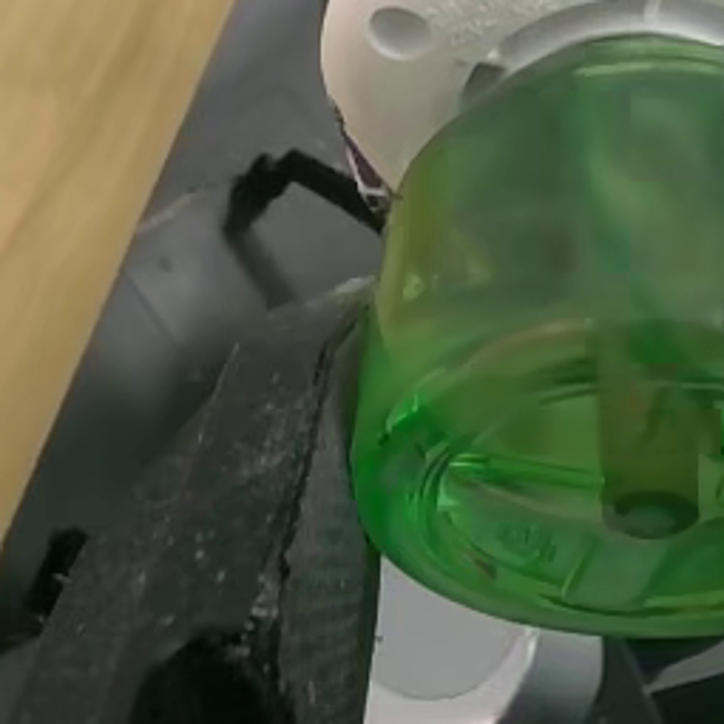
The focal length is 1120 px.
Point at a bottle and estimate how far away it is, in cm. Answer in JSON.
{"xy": [654, 353], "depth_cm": 6.7}
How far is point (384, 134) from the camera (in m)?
0.105
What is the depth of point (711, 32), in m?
0.096
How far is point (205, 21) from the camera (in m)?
0.490
